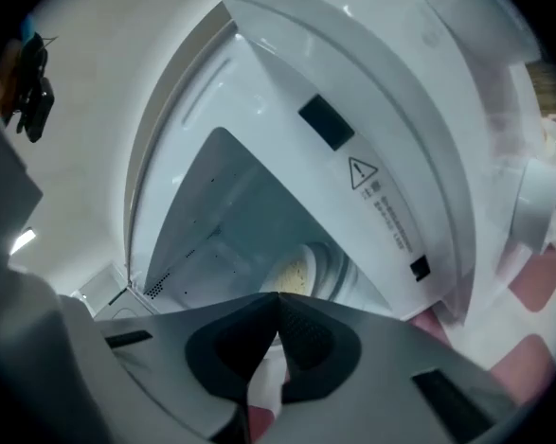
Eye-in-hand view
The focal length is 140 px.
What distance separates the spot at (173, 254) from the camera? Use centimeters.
It's 21.7 centimeters away.
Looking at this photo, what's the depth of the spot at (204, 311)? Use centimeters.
That's 6.6 centimeters.
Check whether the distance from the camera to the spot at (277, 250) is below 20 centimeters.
no
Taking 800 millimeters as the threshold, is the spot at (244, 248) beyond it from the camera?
no
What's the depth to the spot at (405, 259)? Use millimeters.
65 millimeters, roughly.
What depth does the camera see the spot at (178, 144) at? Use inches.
About 2.4 inches.
